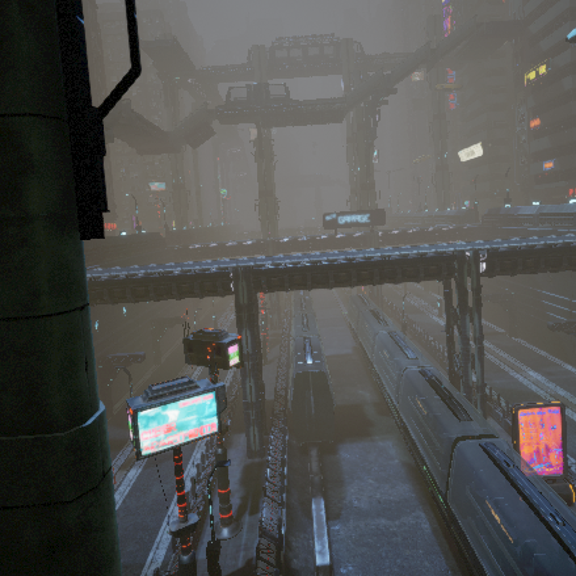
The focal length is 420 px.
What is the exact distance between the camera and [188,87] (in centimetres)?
7569

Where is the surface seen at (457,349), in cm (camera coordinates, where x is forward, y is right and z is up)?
(4351, 1739, -606)

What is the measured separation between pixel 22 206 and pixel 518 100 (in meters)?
71.1

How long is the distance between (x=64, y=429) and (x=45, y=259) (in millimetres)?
1623

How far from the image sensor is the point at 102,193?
4091 mm

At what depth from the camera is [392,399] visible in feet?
93.5

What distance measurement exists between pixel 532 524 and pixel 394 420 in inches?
568

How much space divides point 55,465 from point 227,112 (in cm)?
5794

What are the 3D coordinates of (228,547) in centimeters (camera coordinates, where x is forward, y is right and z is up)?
(2037, -261, -1150)

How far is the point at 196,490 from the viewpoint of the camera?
2464 centimetres

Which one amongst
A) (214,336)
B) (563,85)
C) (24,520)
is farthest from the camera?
(563,85)

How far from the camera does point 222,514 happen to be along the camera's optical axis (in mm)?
21182

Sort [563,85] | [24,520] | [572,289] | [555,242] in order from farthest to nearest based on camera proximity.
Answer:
[563,85]
[572,289]
[555,242]
[24,520]

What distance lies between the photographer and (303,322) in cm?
3861

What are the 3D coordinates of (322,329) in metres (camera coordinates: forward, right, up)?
(59.14, 4.83, -5.47)

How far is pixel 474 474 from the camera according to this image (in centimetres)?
1692

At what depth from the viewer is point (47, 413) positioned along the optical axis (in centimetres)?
416

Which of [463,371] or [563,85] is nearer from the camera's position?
[463,371]

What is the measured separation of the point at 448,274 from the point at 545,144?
39134 mm

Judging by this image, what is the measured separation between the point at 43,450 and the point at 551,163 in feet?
199

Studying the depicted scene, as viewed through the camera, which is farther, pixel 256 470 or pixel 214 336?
pixel 256 470

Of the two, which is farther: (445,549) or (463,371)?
(463,371)

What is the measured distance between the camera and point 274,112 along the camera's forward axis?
55.7 m
